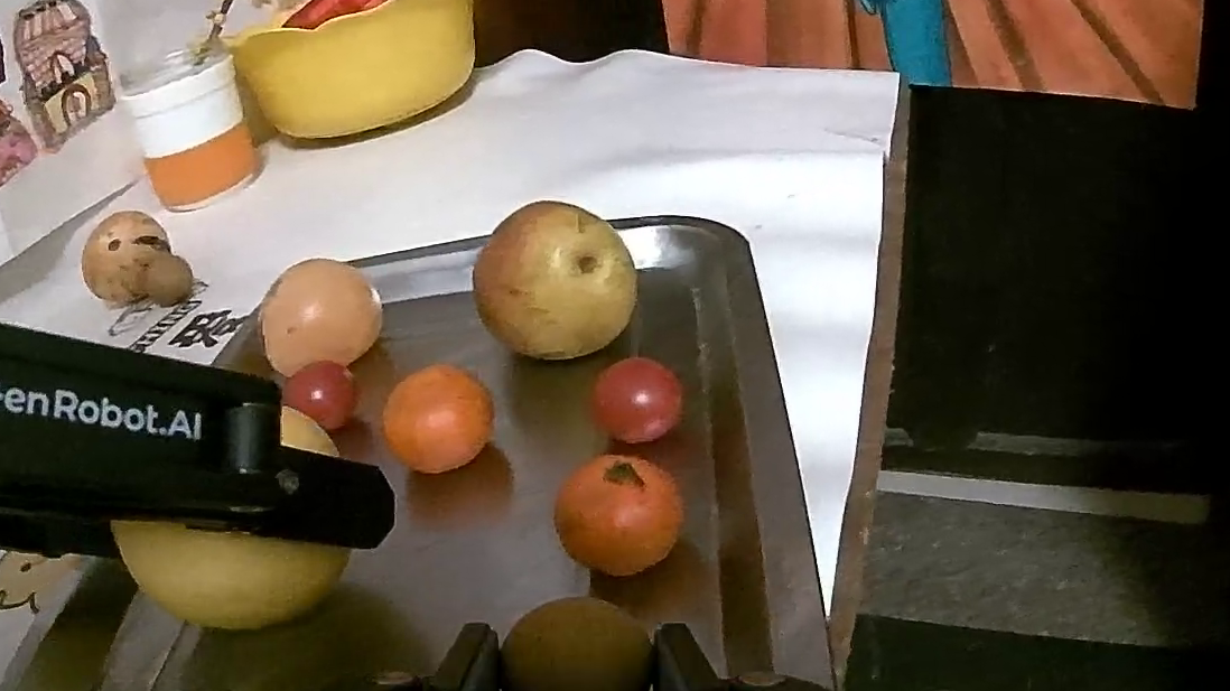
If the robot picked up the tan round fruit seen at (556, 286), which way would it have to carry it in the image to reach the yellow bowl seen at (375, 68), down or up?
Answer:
up
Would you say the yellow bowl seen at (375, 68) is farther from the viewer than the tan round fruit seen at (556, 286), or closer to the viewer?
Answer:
farther
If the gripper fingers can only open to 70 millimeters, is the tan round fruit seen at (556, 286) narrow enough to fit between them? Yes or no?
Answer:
Yes.
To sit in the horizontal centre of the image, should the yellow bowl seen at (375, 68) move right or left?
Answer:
right
